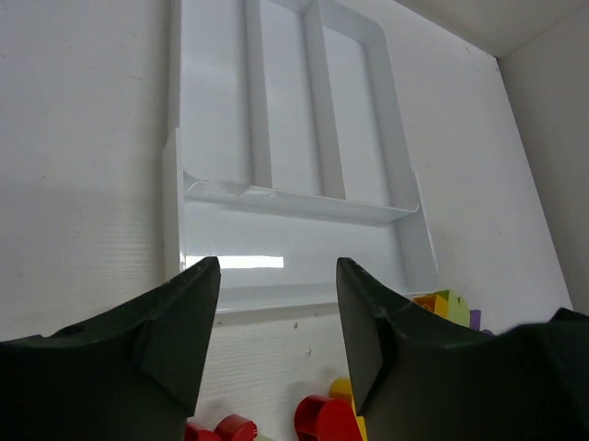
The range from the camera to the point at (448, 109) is 568 millimeters.
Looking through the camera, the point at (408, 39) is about 563 millimeters away.
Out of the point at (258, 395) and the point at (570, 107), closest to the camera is the point at (258, 395).
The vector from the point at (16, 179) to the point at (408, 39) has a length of 554 millimeters.
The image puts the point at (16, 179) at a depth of 235 millimeters.
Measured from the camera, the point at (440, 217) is 475 millimeters away.
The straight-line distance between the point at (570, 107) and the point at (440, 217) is 435 millimeters.
